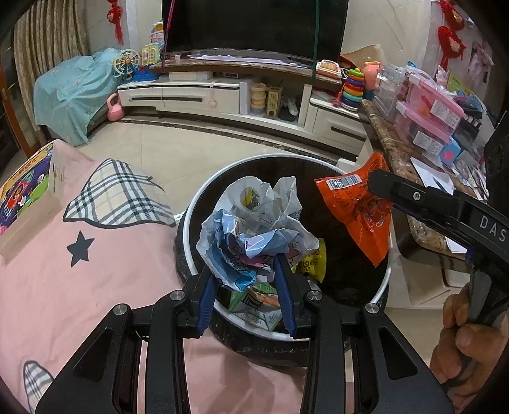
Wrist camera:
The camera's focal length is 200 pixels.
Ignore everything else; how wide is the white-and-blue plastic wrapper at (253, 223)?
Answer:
5.9 cm
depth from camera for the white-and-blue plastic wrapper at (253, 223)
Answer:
10.4 cm
